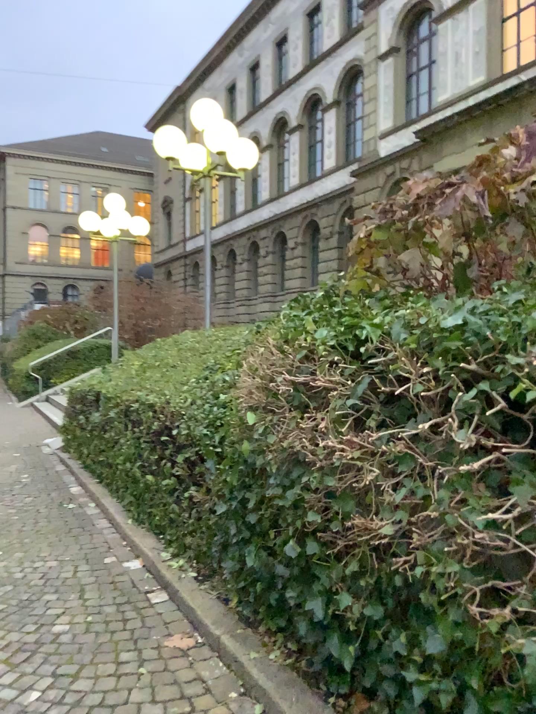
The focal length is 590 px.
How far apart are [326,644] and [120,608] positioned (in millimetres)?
1442

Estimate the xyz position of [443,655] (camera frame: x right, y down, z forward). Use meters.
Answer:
(0.48, 0.83, 1.60)

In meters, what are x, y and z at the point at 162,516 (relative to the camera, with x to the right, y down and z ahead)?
(-0.72, 1.14, 4.03)

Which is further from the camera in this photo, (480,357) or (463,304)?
(463,304)

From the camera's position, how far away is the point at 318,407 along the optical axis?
2.62 meters

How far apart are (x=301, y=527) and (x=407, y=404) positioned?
0.66m

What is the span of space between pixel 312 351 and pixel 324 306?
0.32m

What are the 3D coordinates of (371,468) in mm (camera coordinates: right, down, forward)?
(372, 425, 2102)

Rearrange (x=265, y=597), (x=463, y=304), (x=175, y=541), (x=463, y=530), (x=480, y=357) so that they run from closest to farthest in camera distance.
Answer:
(x=463, y=530) < (x=480, y=357) < (x=463, y=304) < (x=265, y=597) < (x=175, y=541)

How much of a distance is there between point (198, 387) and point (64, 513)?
1.65m

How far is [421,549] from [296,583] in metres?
0.78

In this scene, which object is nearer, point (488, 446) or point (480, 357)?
point (488, 446)

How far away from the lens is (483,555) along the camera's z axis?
1.65 m

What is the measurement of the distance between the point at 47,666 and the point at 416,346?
7.07 ft

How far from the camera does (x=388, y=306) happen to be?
7.95 feet

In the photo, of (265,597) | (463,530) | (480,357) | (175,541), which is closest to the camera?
(463,530)

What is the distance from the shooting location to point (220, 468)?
3027 mm

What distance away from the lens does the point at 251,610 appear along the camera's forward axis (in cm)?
277

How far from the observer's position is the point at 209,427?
3775mm

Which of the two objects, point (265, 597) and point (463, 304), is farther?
point (265, 597)

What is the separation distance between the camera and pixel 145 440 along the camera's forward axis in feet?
15.2

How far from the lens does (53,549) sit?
407 cm

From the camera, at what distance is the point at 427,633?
1667 mm
